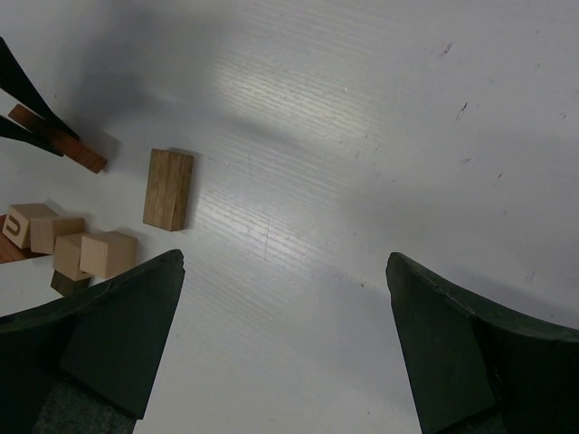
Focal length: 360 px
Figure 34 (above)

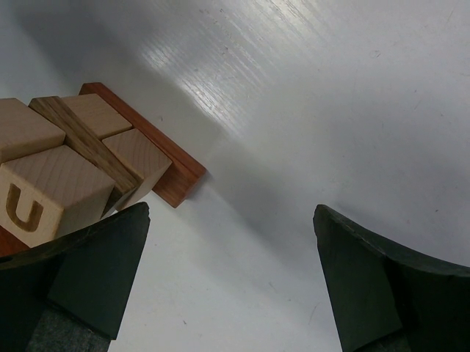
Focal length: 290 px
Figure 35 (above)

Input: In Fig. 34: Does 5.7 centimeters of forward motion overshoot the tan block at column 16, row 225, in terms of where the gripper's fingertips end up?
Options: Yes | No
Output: No
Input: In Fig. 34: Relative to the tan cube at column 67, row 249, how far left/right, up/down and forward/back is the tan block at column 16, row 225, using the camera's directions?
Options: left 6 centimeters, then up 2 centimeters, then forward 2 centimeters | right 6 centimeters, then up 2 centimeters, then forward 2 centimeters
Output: left 6 centimeters, then up 2 centimeters, then forward 2 centimeters
